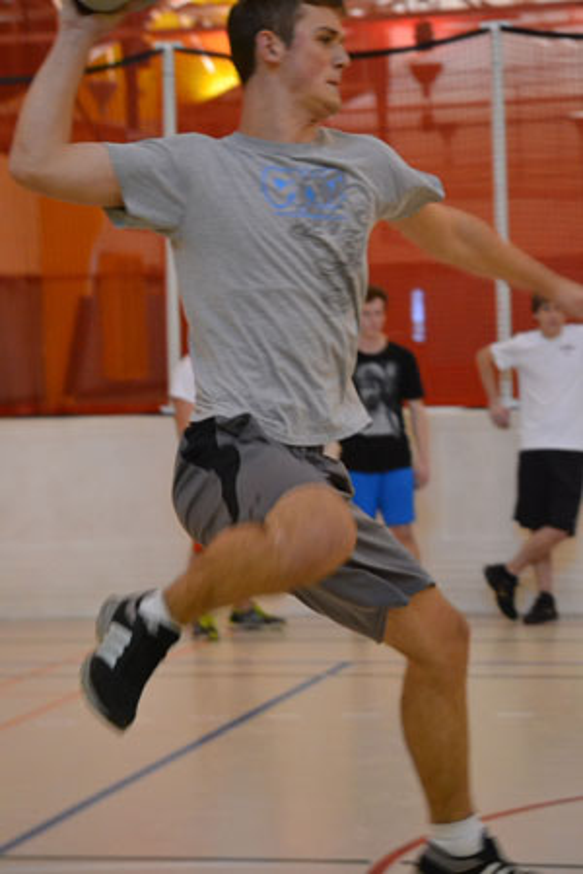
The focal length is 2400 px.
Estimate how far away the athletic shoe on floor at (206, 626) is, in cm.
1339.9
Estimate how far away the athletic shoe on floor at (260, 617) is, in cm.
1436.8
